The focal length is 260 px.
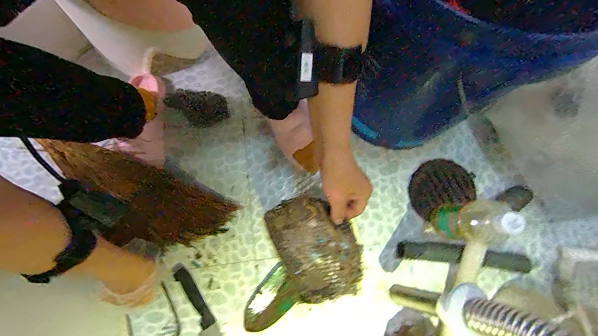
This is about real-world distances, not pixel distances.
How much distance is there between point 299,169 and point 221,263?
0.238m

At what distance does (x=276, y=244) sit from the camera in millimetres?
420

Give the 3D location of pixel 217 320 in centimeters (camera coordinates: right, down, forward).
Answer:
(-15.0, 28.0, 48.6)

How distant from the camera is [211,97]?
58.3cm

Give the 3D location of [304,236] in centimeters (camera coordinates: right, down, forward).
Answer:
(0.8, 10.4, 40.1)

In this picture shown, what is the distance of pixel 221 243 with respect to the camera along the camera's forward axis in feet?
1.700

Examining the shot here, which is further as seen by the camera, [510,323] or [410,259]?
[410,259]

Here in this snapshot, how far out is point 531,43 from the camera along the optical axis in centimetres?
29.8

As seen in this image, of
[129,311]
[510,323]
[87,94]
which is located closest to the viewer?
[510,323]

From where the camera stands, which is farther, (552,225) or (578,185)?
(552,225)

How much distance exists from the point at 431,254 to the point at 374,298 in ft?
0.443

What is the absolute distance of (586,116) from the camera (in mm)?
390

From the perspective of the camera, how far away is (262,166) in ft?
1.833

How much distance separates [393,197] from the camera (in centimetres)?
54.6

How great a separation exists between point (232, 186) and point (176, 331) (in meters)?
0.278

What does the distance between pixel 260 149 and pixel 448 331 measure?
1.528ft

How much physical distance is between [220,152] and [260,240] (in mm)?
202

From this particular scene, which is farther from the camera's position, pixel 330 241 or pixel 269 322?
pixel 269 322

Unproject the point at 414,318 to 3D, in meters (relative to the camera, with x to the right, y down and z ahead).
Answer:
(0.213, 0.278, 0.487)

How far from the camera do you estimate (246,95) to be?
0.580 m

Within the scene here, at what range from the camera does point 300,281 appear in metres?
0.429

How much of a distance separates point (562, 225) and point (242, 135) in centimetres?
65.5

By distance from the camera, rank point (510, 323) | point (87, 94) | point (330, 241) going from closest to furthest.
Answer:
point (510, 323)
point (330, 241)
point (87, 94)
